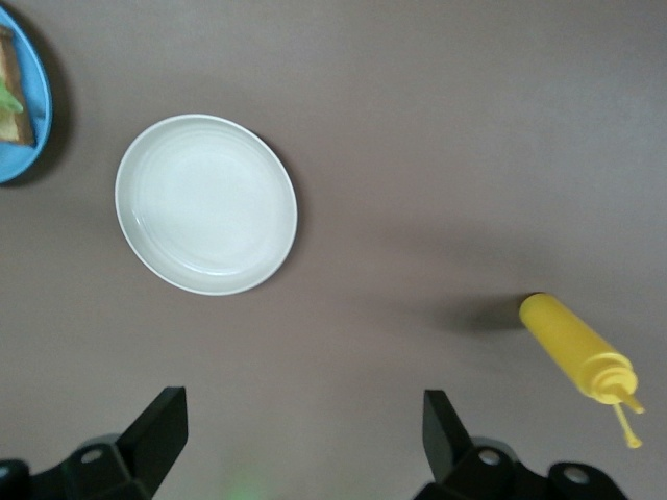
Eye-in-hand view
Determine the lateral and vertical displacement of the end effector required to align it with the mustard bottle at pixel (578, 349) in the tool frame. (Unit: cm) You'd move 24 cm right and 5 cm down.
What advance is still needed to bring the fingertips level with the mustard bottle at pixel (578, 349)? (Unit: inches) Still 8 in.
